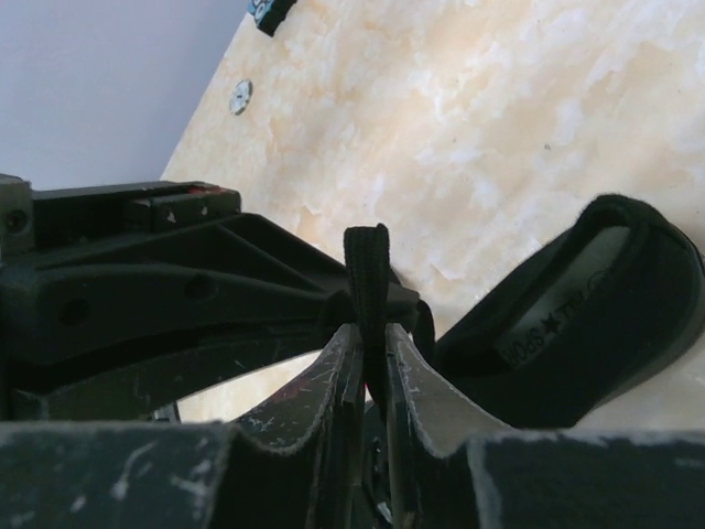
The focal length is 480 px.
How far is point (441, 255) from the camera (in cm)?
28.6
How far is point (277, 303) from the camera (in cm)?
15.6
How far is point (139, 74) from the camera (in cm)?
60.4
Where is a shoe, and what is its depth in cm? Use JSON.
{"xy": [596, 311], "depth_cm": 15.8}
